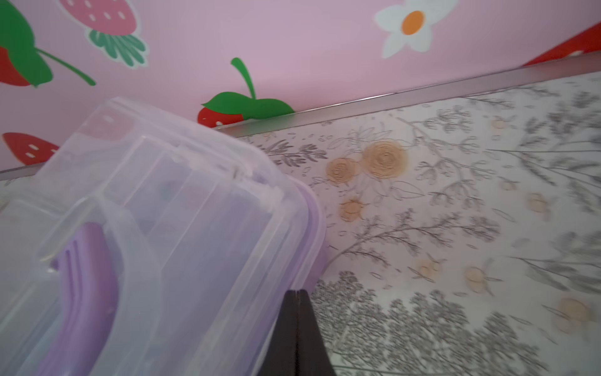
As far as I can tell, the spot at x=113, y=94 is 274 millimetres from the camera.
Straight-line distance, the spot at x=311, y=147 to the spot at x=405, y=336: 168 millimetres.
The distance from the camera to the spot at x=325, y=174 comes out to 209 millimetres.
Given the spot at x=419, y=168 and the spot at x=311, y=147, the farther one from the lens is the spot at x=311, y=147.
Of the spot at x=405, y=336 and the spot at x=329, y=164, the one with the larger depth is the spot at x=329, y=164.
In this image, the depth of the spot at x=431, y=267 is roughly 152 millimetres.
